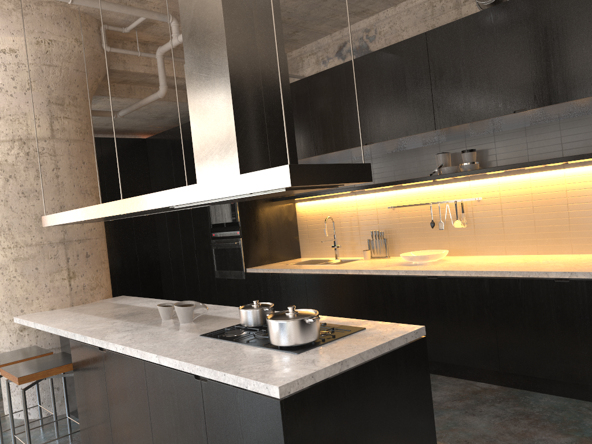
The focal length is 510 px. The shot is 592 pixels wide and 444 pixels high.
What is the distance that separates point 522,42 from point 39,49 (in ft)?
13.1

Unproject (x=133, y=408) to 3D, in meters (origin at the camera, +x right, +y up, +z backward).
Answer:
(-0.91, -1.04, -2.86)

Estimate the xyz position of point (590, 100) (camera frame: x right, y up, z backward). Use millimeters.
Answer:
(2118, 875, -3686)

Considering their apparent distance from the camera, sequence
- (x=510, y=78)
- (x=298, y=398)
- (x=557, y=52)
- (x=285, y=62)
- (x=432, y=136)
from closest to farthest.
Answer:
(x=298, y=398)
(x=285, y=62)
(x=557, y=52)
(x=510, y=78)
(x=432, y=136)

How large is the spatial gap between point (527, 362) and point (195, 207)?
2821mm

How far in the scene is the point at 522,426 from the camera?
3.45m

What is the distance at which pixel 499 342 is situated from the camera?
4.17 metres

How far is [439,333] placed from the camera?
4562 millimetres

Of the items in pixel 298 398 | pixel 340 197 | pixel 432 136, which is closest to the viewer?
pixel 298 398

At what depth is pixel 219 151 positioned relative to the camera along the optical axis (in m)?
2.55

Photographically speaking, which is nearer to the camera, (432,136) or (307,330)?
(307,330)

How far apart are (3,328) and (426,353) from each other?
3922 mm

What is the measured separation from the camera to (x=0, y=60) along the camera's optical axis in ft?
14.6

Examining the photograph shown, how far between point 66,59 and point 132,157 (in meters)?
3.32

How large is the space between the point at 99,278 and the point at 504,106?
12.9ft

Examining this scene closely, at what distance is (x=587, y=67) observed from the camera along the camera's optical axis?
3.53 metres

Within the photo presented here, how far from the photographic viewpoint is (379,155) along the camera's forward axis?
20.0 feet

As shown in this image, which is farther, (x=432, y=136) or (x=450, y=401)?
(x=432, y=136)

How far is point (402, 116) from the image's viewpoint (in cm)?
464

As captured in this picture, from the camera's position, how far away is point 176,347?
2.71 meters

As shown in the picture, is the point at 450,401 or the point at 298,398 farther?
the point at 450,401

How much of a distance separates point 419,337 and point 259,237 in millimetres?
4337

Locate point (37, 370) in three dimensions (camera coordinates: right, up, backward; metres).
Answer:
(-1.78, -1.03, -3.54)
